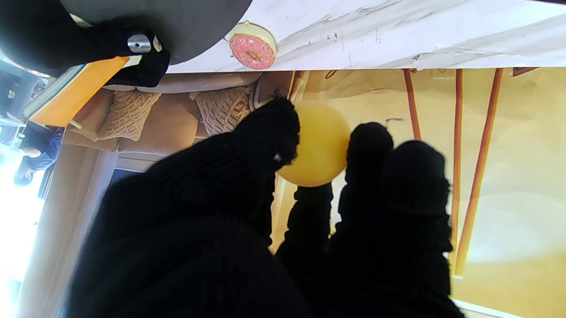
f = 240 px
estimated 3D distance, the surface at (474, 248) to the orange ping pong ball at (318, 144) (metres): 0.439
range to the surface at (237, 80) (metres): 0.662
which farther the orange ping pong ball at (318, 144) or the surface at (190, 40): surface at (190, 40)
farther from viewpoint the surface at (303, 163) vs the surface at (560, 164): surface at (560, 164)
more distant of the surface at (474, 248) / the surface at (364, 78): surface at (364, 78)
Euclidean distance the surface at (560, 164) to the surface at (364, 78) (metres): 0.368
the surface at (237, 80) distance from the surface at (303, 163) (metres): 0.605
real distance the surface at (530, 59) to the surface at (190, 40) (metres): 0.511
